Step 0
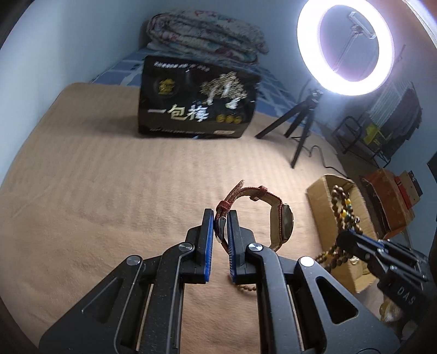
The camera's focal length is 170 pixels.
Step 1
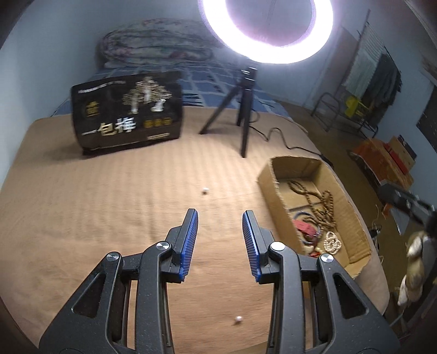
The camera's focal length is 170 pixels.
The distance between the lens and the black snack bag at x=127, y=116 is 28.3 centimetres.
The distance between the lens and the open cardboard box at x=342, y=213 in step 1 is 28.6 centimetres.
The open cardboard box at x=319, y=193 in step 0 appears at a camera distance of 30.1 centimetres.
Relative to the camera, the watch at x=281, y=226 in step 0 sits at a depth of 11.3 centimetres.
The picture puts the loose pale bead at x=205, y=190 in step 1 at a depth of 29.6 centimetres.
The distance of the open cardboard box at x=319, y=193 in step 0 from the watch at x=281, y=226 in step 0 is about 24.8 centimetres.
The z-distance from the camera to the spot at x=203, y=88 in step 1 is 68.5 centimetres.
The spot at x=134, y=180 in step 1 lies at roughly 27.7 centimetres from the camera.
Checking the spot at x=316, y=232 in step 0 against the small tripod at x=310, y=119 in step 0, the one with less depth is the spot at x=316, y=232 in step 0.
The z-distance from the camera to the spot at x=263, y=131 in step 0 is 42.4 centimetres.
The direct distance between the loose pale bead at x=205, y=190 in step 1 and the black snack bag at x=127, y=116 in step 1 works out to 21.1 centimetres.
